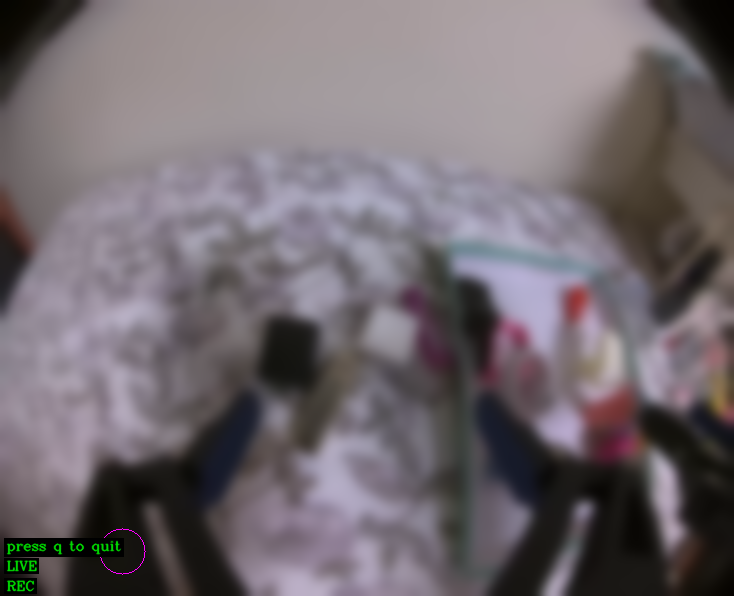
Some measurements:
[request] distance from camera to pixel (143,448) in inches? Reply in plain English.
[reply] It's roughly 6.6 inches from the lens.
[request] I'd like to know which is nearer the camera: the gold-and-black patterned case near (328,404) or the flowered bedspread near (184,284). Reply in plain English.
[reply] the gold-and-black patterned case
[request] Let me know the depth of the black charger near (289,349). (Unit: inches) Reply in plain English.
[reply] 7.9 inches from the camera.
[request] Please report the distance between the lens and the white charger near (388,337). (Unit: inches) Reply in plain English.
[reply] The white charger near (388,337) sits about 8.4 inches away.
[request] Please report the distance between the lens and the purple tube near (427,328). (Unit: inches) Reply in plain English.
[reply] The purple tube near (427,328) sits about 9.2 inches away.
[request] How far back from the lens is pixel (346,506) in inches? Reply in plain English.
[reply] Roughly 6.6 inches from the viewpoint.
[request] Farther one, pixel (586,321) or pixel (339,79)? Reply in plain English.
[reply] Pixel (339,79) is the more distant one.
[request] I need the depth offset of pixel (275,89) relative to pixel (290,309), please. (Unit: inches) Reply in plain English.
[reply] 2.6 inches behind.
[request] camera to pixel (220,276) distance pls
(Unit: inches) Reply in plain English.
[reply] It's roughly 10.2 inches from the lens.
